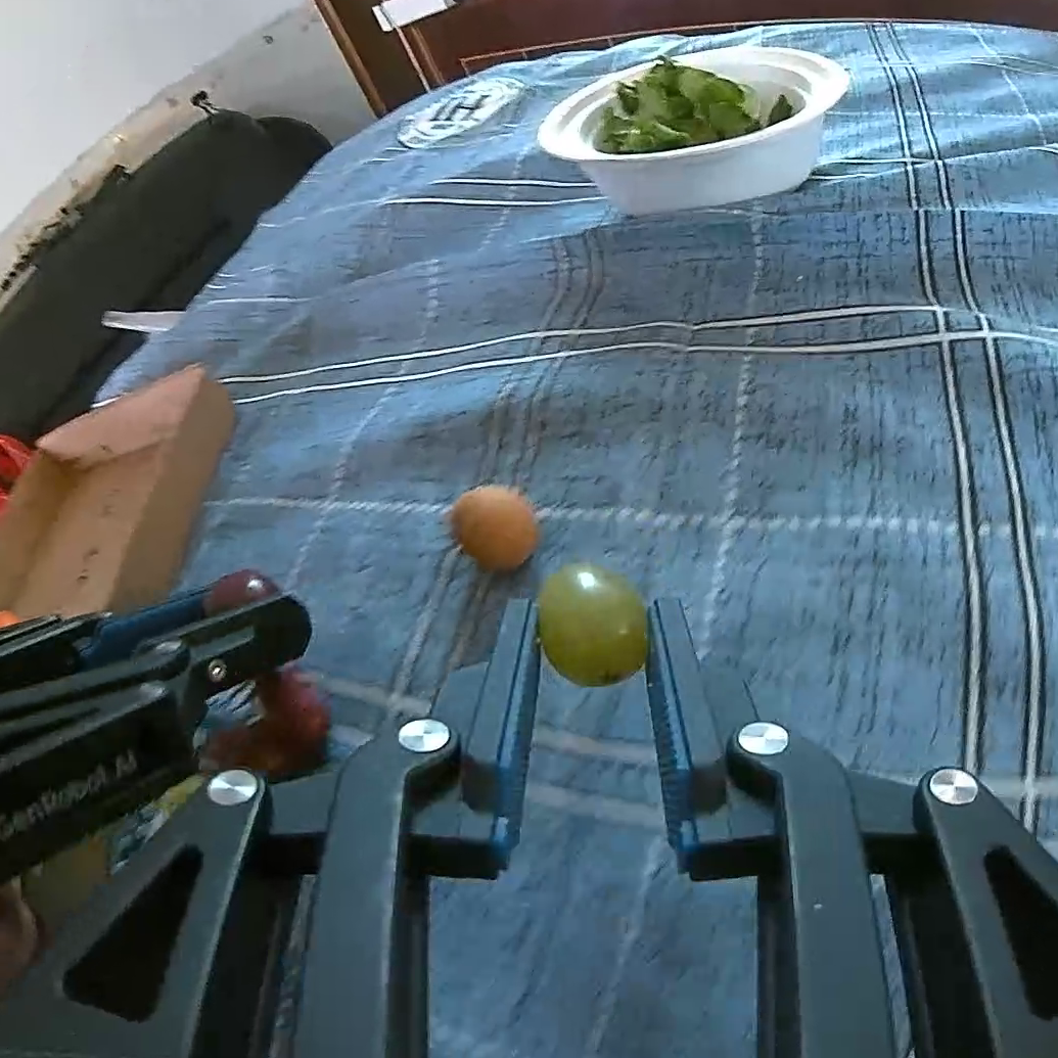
Query: In normalised coordinates running from -1 at the right edge to +1 at the left edge, is the blue plaid cloth near (1006, 446)'s horizontal coordinate positive or negative?
A) negative
B) positive
Result: A)
Query: The blue plaid cloth near (1006, 446) would fall on which page of a book spread, right or left, if the image is printed mirrored?
A) right
B) left
Result: B)
Query: Going by the picture, should the white bowl near (756, 164) be shifted right or left to make it less off-centre?
A) right
B) left
Result: B)
Query: Suppose the white bowl near (756, 164) gets nudged to the right in the picture; would it end up more centred?
A) no
B) yes
Result: A)
